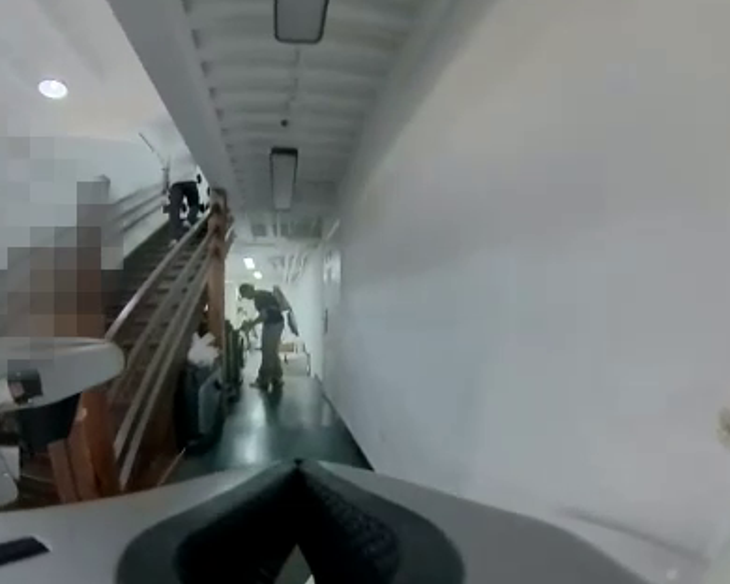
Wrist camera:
Of the point at x=193, y=335 and the point at x=422, y=249, the one farther from the camera is the point at x=193, y=335.
Taking depth into account, the point at x=480, y=115 and the point at x=437, y=380 are 1.00 m apart.
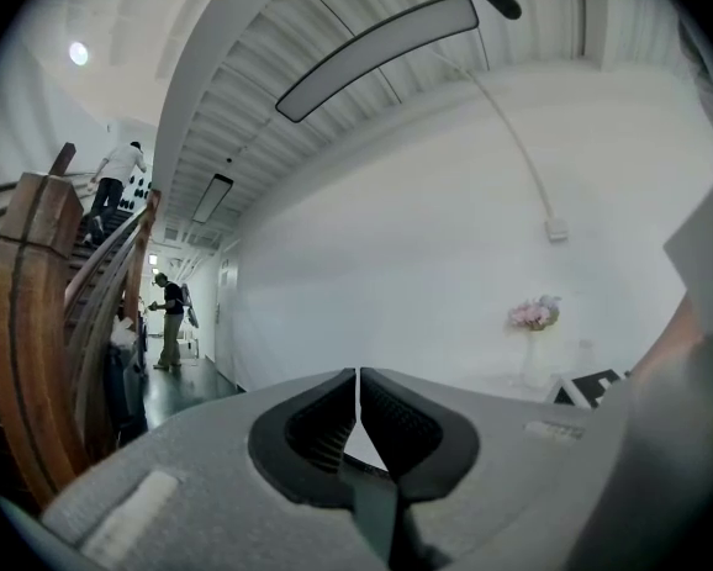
Of the point at x=350, y=286 and the point at x=195, y=193, the one farther from the camera is the point at x=195, y=193.
Taking depth into account, the point at x=264, y=262 and the point at x=325, y=193 are 1.03 m apart.
